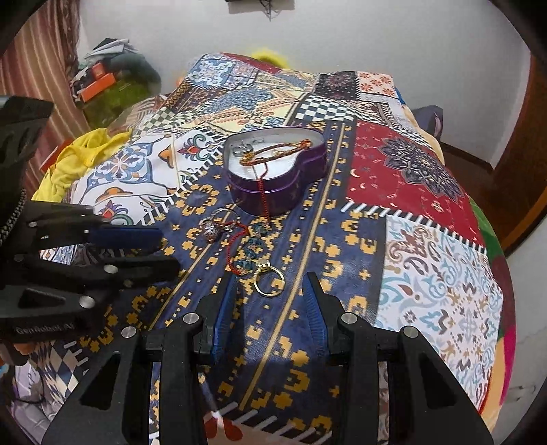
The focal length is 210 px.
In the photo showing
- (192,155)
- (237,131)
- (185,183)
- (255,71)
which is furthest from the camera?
(255,71)

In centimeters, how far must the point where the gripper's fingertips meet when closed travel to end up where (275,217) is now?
5.5

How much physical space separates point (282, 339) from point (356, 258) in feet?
0.22

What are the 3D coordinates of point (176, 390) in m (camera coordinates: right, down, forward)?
(-0.026, 0.046, 0.042)

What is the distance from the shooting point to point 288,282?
12.6cm

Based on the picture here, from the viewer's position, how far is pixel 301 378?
84 mm

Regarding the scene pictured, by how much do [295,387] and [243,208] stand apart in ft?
0.44

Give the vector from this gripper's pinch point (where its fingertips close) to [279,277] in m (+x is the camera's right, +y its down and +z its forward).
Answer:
(0.007, -0.005, 0.000)

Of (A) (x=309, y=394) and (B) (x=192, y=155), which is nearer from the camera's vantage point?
(A) (x=309, y=394)

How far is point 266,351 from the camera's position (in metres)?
0.10

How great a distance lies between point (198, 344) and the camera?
0.215 feet

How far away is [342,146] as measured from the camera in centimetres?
21.7

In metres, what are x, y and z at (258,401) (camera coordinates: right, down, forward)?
(-0.004, 0.084, 0.076)

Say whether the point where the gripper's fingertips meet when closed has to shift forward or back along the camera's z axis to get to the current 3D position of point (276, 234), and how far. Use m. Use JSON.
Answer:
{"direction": "forward", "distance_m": 0.023}

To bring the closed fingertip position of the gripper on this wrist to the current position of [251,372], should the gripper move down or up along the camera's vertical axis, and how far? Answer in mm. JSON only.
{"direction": "down", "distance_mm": 37}

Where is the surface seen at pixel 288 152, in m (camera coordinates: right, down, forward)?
(0.017, -0.058, 0.158)

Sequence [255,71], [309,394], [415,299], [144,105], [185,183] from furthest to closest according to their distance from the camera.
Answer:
[144,105]
[255,71]
[185,183]
[415,299]
[309,394]

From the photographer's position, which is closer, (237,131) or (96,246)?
(96,246)

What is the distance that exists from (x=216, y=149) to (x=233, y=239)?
0.14 meters

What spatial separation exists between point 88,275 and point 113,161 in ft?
0.63

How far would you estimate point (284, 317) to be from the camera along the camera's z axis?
110mm

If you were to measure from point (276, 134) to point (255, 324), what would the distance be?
176 millimetres

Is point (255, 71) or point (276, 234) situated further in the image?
point (255, 71)

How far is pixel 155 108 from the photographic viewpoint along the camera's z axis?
2.633 ft

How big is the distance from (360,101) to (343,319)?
0.61 metres

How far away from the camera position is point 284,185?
0.15m

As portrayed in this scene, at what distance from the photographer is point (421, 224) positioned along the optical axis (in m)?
0.13
